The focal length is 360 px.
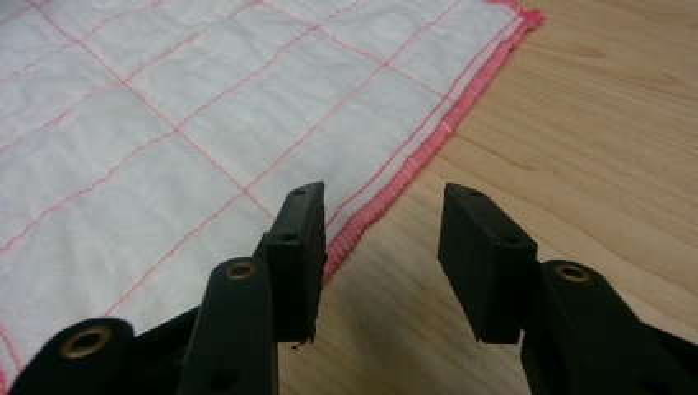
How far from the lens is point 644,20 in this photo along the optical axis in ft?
0.662

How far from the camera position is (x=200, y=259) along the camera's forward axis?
12.3 cm

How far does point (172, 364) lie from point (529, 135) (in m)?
0.154

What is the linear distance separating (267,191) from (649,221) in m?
0.144

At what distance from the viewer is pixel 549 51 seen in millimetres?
186

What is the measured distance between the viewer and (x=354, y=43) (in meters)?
0.185

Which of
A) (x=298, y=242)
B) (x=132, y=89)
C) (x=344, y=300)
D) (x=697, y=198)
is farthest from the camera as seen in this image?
(x=132, y=89)

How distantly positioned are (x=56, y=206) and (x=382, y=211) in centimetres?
12.4

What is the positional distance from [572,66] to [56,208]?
9.41 inches

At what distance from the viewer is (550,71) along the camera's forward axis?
0.178 meters

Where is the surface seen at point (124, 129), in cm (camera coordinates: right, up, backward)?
(-9.8, 3.0, -15.6)

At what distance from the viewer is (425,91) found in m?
0.169

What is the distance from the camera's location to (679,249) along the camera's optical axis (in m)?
0.125

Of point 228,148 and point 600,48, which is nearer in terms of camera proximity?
point 228,148

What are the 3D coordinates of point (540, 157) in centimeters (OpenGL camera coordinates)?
(8.0, 1.7, -14.8)

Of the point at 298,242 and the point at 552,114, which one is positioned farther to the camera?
the point at 552,114

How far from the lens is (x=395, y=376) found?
104 millimetres

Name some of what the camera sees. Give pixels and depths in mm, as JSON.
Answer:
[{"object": "red hem", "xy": [395, 185], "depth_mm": 140}, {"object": "cloth", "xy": [204, 124], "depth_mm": 157}]
